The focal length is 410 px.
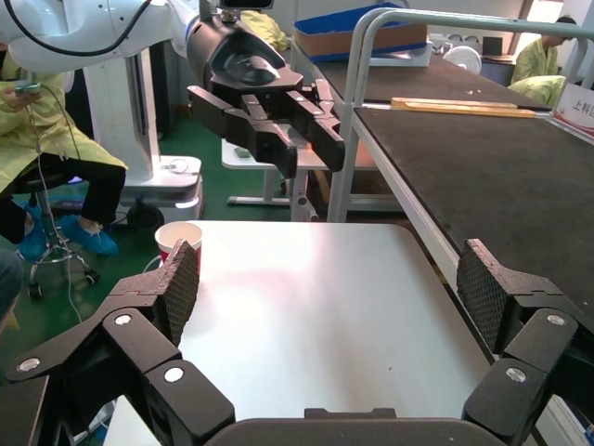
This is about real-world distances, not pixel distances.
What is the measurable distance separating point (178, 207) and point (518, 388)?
226.6cm

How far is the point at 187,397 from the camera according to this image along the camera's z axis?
7.5 cm

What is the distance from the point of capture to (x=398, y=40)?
1.599 meters

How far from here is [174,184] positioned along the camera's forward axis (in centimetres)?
217.2

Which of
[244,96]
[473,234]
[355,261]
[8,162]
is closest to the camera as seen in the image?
[244,96]

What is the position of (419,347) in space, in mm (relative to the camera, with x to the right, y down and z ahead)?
(200, 205, 659)

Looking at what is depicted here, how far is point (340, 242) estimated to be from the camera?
2.970 feet

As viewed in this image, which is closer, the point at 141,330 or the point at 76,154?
the point at 141,330

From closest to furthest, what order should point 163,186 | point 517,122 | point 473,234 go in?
point 473,234, point 517,122, point 163,186

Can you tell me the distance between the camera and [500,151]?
83.4 cm

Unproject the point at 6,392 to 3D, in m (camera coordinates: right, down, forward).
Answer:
(-0.057, 0.033, 0.079)

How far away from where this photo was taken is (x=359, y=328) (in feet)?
2.268

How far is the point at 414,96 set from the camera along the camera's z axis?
121.8cm

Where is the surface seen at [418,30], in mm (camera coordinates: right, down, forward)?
(478, -761, 1596)

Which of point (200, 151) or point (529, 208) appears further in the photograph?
point (200, 151)

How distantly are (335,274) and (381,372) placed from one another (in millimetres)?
238

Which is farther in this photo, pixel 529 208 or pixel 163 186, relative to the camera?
pixel 163 186

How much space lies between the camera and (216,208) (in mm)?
2534

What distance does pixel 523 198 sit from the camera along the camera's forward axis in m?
0.652

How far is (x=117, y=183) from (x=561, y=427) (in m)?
1.642

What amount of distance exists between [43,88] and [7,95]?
0.117 m

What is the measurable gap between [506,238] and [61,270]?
193.2 centimetres

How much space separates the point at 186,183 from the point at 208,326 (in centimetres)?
161.2
